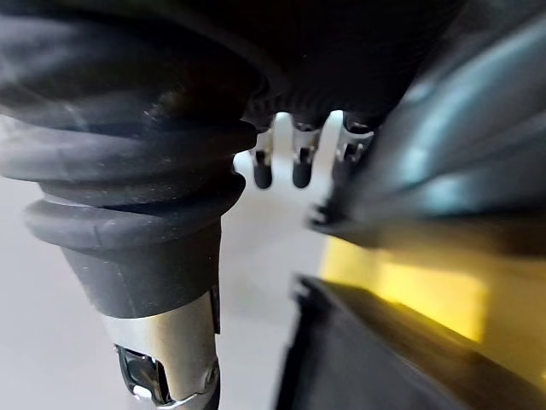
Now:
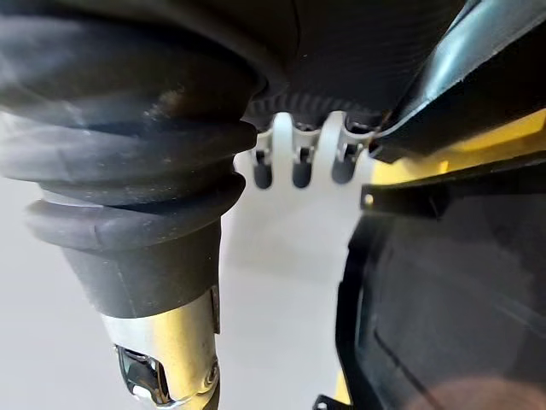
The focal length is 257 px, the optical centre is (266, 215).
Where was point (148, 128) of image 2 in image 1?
on the gripper
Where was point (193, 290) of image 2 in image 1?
on the gripper
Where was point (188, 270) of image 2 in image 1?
on the gripper
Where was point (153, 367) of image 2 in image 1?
moved
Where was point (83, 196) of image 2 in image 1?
on the gripper
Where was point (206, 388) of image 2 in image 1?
on the gripper
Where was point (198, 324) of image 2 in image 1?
on the gripper
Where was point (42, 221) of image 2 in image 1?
on the gripper
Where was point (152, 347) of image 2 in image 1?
moved
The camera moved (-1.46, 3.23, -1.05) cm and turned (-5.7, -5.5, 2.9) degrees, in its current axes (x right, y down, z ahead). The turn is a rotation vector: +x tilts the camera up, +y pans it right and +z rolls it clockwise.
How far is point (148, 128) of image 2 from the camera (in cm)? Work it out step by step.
Match in image 1: it moves with the camera, so can't triangulate
Estimated depth ≈ 5.3 cm
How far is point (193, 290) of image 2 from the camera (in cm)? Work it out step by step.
Match in image 1: it moves with the camera, so can't triangulate
Estimated depth ≈ 8.8 cm
